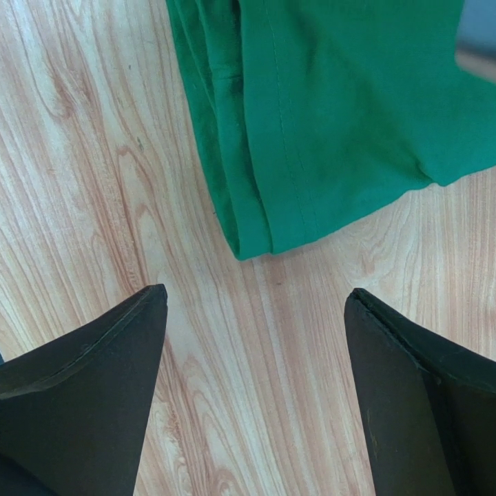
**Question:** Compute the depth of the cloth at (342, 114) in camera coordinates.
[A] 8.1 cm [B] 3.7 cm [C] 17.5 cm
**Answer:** C

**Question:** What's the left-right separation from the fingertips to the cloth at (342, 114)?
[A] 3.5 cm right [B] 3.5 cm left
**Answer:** A

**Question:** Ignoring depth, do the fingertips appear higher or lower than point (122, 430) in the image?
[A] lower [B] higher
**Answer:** B

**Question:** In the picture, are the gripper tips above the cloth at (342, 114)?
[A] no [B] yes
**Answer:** A

